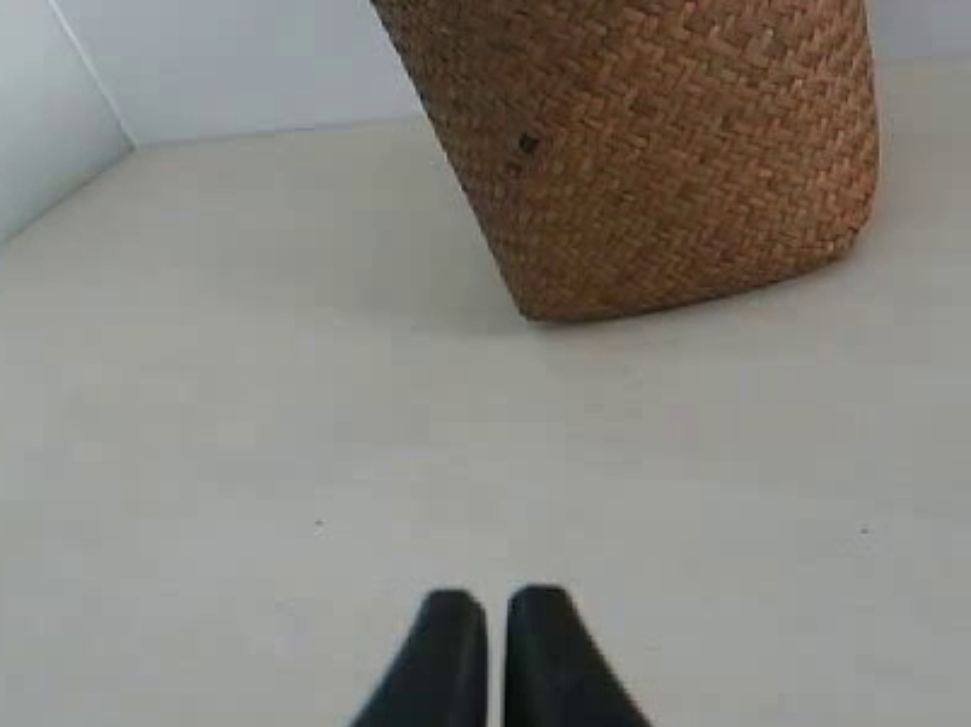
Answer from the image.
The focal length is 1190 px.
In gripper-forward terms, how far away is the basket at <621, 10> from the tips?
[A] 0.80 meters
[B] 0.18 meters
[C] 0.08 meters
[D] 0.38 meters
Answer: [D] 0.38 meters
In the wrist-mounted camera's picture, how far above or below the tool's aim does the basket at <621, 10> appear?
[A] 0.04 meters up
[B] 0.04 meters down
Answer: [A] 0.04 meters up
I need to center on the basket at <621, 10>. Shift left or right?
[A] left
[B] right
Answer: [B] right
